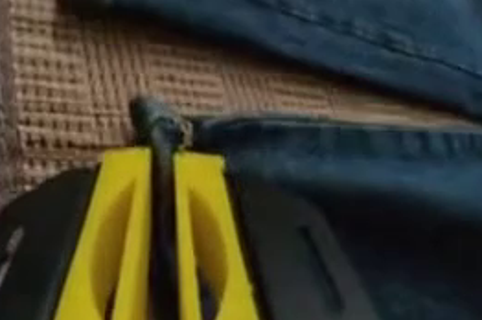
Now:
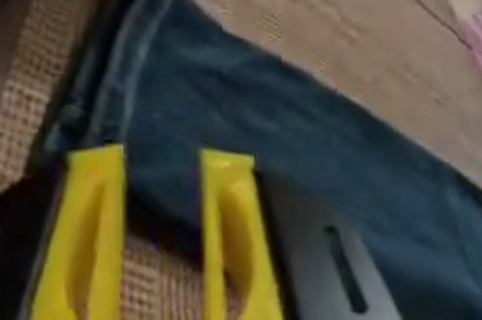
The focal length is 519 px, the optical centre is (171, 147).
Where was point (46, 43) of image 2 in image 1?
out of view
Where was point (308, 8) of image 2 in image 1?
out of view
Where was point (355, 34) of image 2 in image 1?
out of view
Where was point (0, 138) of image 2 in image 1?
out of view
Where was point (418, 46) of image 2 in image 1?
out of view
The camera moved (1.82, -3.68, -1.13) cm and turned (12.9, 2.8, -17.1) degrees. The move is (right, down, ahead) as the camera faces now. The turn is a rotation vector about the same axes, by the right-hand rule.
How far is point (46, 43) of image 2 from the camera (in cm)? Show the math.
In image 1: out of view, so can't triangulate
Depth by eye ≈ 28.2 cm
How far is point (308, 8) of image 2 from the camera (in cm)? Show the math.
In image 1: out of view, so can't triangulate
Depth by eye ≈ 54.1 cm
